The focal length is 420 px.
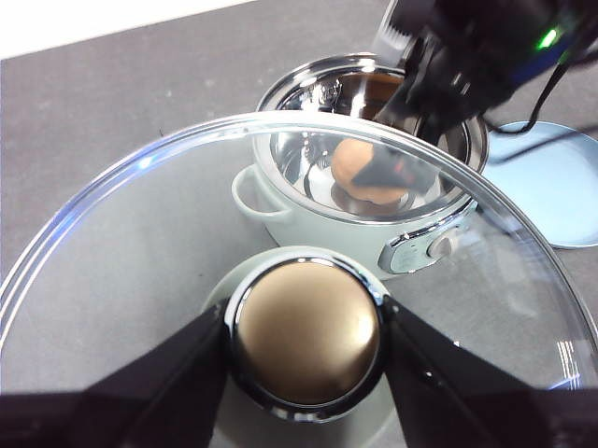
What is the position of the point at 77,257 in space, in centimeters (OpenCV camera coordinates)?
(-27.4, 3.9, 51.1)

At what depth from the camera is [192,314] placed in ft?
1.536

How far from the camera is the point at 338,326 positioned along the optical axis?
106 mm

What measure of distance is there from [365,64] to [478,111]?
0.195 metres

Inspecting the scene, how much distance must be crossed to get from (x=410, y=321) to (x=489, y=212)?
93 millimetres

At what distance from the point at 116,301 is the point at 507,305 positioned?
17.01 inches

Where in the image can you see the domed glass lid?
(141, 243)

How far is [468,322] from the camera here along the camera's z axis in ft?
1.490

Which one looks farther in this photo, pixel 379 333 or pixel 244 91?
pixel 244 91

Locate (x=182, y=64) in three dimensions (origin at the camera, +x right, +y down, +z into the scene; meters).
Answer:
(-0.206, -0.268, 0.713)

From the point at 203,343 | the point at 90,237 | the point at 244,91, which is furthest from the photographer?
the point at 244,91

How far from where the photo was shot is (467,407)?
0.242ft

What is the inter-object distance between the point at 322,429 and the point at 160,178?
515mm

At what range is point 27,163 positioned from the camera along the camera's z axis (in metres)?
0.600

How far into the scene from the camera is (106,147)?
61.5 cm

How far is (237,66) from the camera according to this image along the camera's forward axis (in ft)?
2.309

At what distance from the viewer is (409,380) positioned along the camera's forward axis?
3.90 inches

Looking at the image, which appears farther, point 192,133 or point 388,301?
point 192,133
